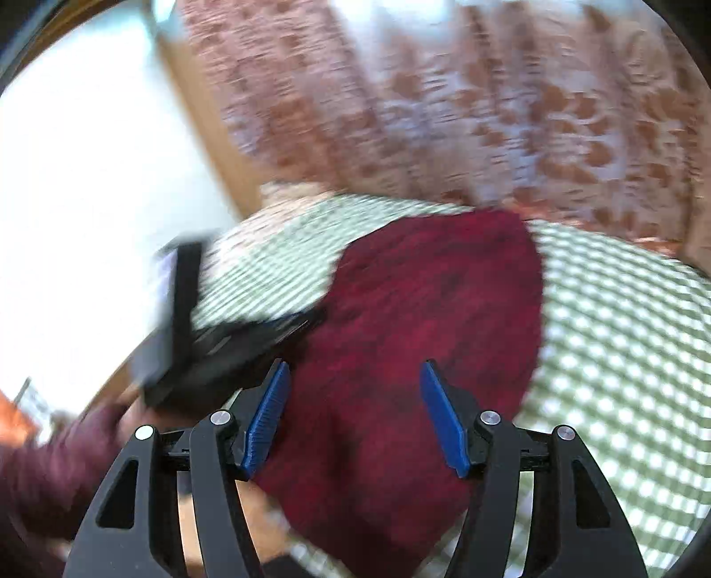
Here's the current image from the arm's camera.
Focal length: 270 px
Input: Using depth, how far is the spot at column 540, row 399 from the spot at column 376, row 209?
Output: 524 mm
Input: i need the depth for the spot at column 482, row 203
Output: 494 mm
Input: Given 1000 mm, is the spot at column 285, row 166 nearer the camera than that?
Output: Yep
